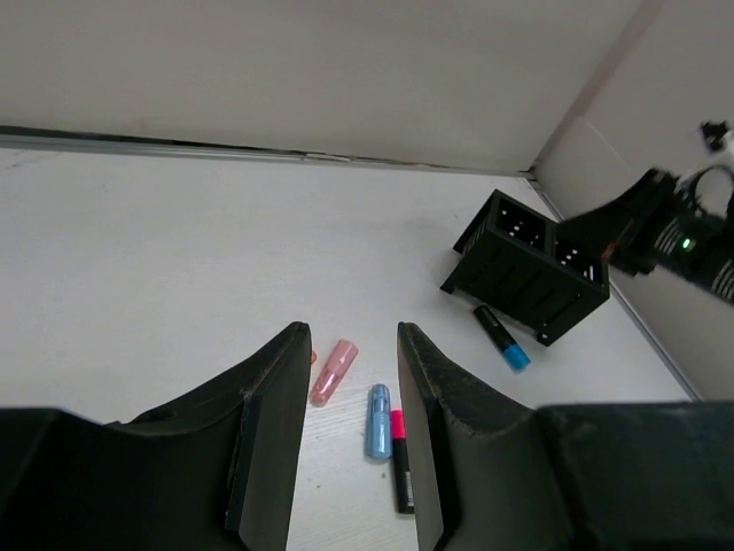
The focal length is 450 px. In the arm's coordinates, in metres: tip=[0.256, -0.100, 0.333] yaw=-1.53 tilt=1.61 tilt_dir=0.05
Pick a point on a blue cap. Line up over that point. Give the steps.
Blue cap: pixel (379, 447)
Spot straight below the gripper: (233, 538)
Offset right in the picture ≈ 0.130 m
Offset up in the picture ≈ 0.091 m
Picture right, in the arm's axes = (cos(yaw), sin(yaw)) = (cos(-1.53), sin(-1.53)) = (0.041, -0.999)
Picture up, in the arm's axes = (-sin(yaw), cos(yaw)) = (0.999, 0.041)
Move = offset right × picture right + offset up × picture up = 0.130 × (0.041, -0.999) + 0.091 × (0.999, 0.041) = (0.096, -0.126) m
Goal = tip + move = (0.256, -0.100) + (0.096, -0.126) = (0.352, -0.226) m
Distance to move = √(0.096² + (-0.126)²) = 0.158 m
Already lined up (within 0.02 m)? 0.158 ≥ 0.02, so no
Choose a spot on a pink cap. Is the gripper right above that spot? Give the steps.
Pink cap: pixel (393, 418)
Spot straight below the gripper: (233, 538)
Offset right in the picture ≈ 0.150 m
Offset up in the picture ≈ 0.129 m
Picture right, in the arm's axes = (cos(yaw), sin(yaw)) = (cos(-1.53), sin(-1.53)) = (0.041, -0.999)
Picture up, in the arm's axes = (-sin(yaw), cos(yaw)) = (0.999, 0.041)
Move = offset right × picture right + offset up × picture up = 0.150 × (0.041, -0.999) + 0.129 × (0.999, 0.041) = (0.135, -0.145) m
Goal = tip + move = (0.256, -0.100) + (0.135, -0.145) = (0.391, -0.245) m
Distance to move = √(0.135² + (-0.145)²) = 0.198 m
Lined up (within 0.02 m)? 0.198 ≥ 0.02, so no
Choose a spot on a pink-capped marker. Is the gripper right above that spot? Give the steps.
Pink-capped marker: pixel (340, 361)
Spot straight below the gripper: (233, 538)
Offset right in the picture ≈ 0.084 m
Offset up in the picture ≈ 0.185 m
Picture right, in the arm's axes = (cos(yaw), sin(yaw)) = (cos(-1.53), sin(-1.53)) = (0.041, -0.999)
Picture up, in the arm's axes = (-sin(yaw), cos(yaw)) = (0.999, 0.041)
Move = offset right × picture right + offset up × picture up = 0.084 × (0.041, -0.999) + 0.185 × (0.999, 0.041) = (0.188, -0.076) m
Goal = tip + move = (0.256, -0.100) + (0.188, -0.076) = (0.444, -0.176) m
Distance to move = √(0.188² + (-0.076)²) = 0.203 m
Lined up (within 0.02 m)? 0.203 ≥ 0.02, so no
